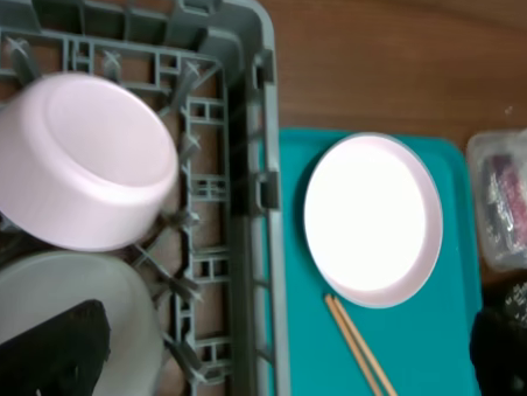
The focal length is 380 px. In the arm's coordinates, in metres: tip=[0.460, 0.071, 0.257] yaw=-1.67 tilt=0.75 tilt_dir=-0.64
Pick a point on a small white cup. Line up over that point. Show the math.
Small white cup: pixel (76, 161)
Spot straight below the gripper: (160, 269)
Error right in the picture ~ -0.062 m
Error up in the picture ~ 0.064 m
Picture right, in the arm's axes = (cos(yaw), sin(yaw)) = (cos(-1.67), sin(-1.67)) = (-0.099, -0.995)
Picture up, in the arm's axes = (-sin(yaw), cos(yaw)) = (0.995, -0.099)
Move = error right * picture right + error up * picture up = -0.062 * (-0.099, -0.995) + 0.064 * (0.995, -0.099) = (0.070, 0.055) m
Target = tip + move = (0.460, 0.071) + (0.070, 0.055) = (0.530, 0.126) m
Length of the move = sqrt(0.070**2 + 0.055**2) = 0.089 m
Lined up to begin with (within 0.02 m)? 0.089 >= 0.02, so no
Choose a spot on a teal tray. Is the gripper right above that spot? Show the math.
Teal tray: pixel (415, 333)
Spot straight below the gripper: (160, 269)
Error right in the picture ~ 0.289 m
Error up in the picture ~ -0.076 m
Picture right, in the arm's axes = (cos(yaw), sin(yaw)) = (cos(-1.67), sin(-1.67)) = (-0.099, -0.995)
Picture up, in the arm's axes = (-sin(yaw), cos(yaw)) = (0.995, -0.099)
Move = error right * picture right + error up * picture up = 0.289 * (-0.099, -0.995) + (-0.076) * (0.995, -0.099) = (-0.104, -0.280) m
Target = tip + move = (0.460, 0.071) + (-0.104, -0.280) = (0.356, -0.209) m
Length of the move = sqrt((-0.104)**2 + (-0.280)**2) = 0.299 m
Lined up (within 0.02 m)? 0.299 >= 0.02, so no
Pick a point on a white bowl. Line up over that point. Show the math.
White bowl: pixel (372, 208)
Spot straight below the gripper: (160, 269)
Error right in the picture ~ 0.226 m
Error up in the picture ~ 0.066 m
Picture right, in the arm's axes = (cos(yaw), sin(yaw)) = (cos(-1.67), sin(-1.67)) = (-0.099, -0.995)
Picture up, in the arm's axes = (-sin(yaw), cos(yaw)) = (0.995, -0.099)
Move = error right * picture right + error up * picture up = 0.226 * (-0.099, -0.995) + 0.066 * (0.995, -0.099) = (0.043, -0.231) m
Target = tip + move = (0.460, 0.071) + (0.043, -0.231) = (0.503, -0.160) m
Length of the move = sqrt(0.043**2 + (-0.231)**2) = 0.235 m
Lined up to begin with (within 0.02 m)? 0.235 >= 0.02, so no
